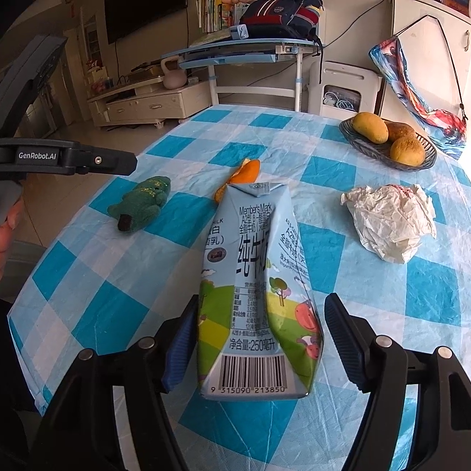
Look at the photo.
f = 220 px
Is the breadth of the crushed milk carton smaller than 10cm? (yes/no) Yes
dist the crushed milk carton at x=258, y=290 to the blue-checked table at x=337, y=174? Tell me briefly. I get 17.7cm.
